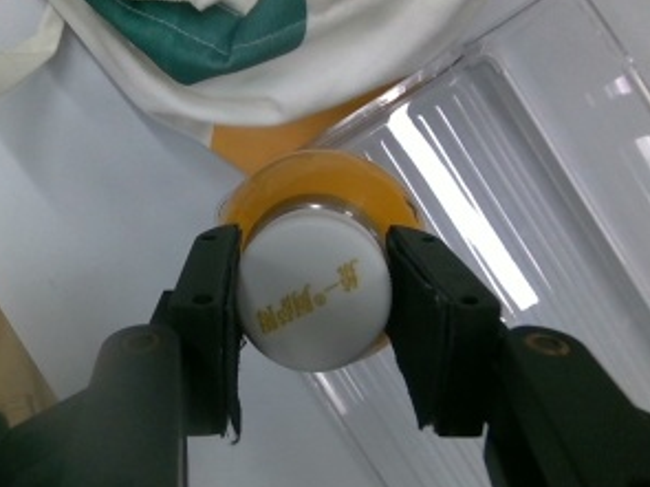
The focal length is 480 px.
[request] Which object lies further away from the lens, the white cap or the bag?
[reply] bag
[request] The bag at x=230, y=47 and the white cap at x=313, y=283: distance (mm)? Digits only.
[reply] 111
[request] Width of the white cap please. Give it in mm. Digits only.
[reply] 28
